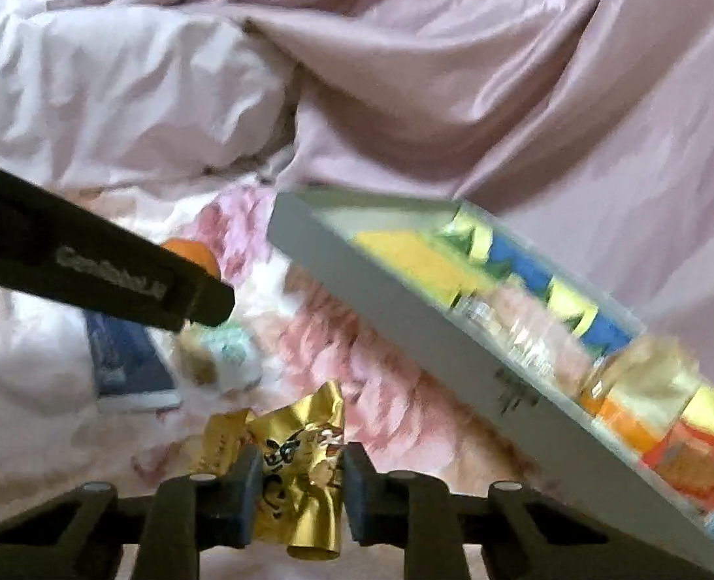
Prompt: Of pixel (271, 477) and pixel (483, 110), which one is farther from the camera?
Response: pixel (483, 110)

Prompt: Give me the range from the camera to the gold wrapper near (302, 474). Give it in inches. Digits only.
Response: 4.8

Prompt: When you look at this photo, can you tell me which of the two, pixel (516, 523) or pixel (575, 24), is positioned farther away from the camera that took it?
Response: pixel (575, 24)

